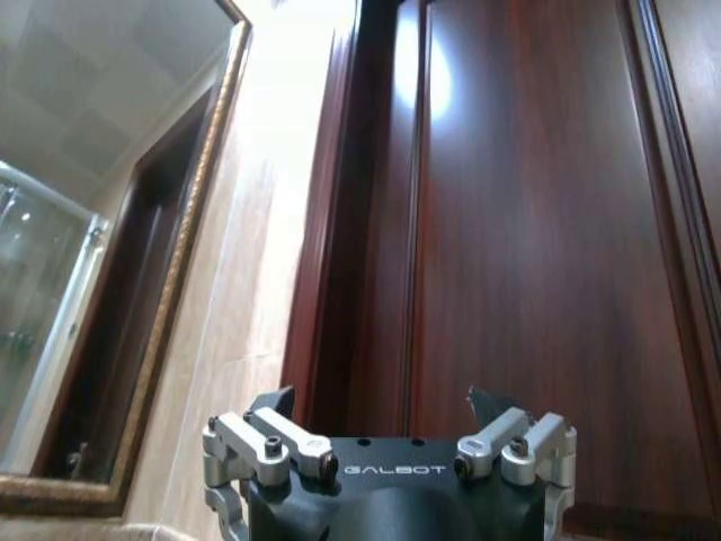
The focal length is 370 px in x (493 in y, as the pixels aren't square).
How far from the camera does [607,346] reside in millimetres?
477

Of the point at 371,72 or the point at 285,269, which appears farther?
the point at 371,72

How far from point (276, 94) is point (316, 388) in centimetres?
80.0

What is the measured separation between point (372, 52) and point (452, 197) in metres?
0.47

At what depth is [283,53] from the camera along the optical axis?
1216mm

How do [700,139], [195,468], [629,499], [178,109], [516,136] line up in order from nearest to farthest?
[629,499]
[700,139]
[516,136]
[195,468]
[178,109]

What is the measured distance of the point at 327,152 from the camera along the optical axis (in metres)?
0.84

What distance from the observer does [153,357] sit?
2.780ft

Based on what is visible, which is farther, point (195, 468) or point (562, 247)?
point (195, 468)

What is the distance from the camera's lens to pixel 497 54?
0.77 meters

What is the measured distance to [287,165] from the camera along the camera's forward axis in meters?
0.98

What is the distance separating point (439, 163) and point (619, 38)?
33.7 centimetres

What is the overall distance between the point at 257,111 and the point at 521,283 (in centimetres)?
95.6

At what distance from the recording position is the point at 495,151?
0.70 meters

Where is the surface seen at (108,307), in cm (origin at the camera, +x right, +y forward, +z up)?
(-109.5, 158.0, -10.7)

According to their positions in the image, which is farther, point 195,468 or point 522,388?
point 195,468

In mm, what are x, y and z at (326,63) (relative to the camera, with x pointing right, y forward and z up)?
(-99, 1030, 445)

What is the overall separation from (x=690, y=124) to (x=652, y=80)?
0.08 meters

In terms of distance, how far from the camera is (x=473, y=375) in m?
0.58

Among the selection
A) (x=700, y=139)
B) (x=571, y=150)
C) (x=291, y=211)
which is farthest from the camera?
(x=291, y=211)

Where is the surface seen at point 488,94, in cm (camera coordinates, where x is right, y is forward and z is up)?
(26.3, 75.7, 28.0)

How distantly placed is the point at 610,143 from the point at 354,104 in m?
0.55

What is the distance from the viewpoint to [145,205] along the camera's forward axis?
183.2cm
